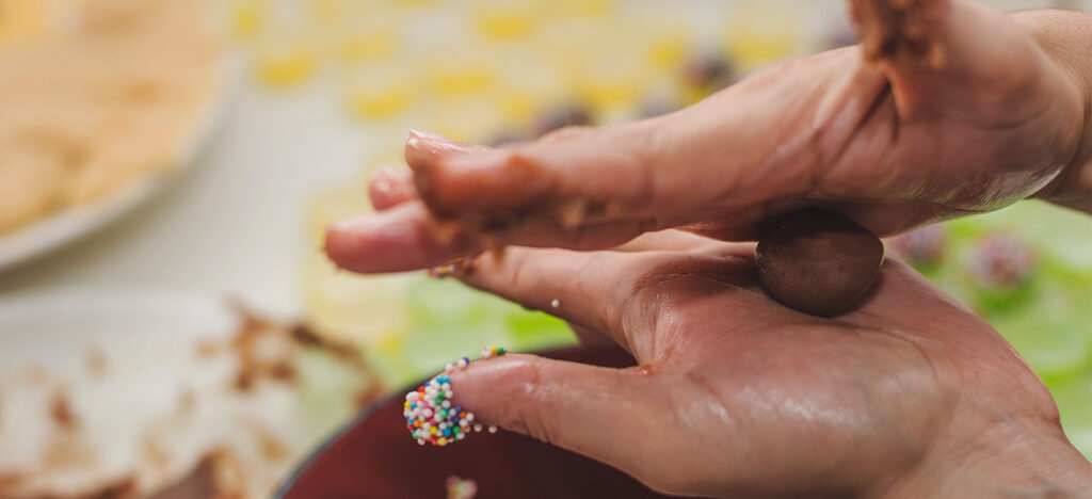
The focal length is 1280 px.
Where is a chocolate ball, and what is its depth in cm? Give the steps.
Pixel: (818, 261)
Edges: (755, 257), (879, 266)
Span in the image = sqrt((879 - 755)^2 + (266 - 257)^2) = 124 px
Real span: about 2.5 cm
Depth = focal length * real span / span in the image = 1280 * 2.5 / 124 = 25.8 cm
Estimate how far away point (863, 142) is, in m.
0.235
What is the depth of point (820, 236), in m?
0.253
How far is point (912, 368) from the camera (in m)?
0.248
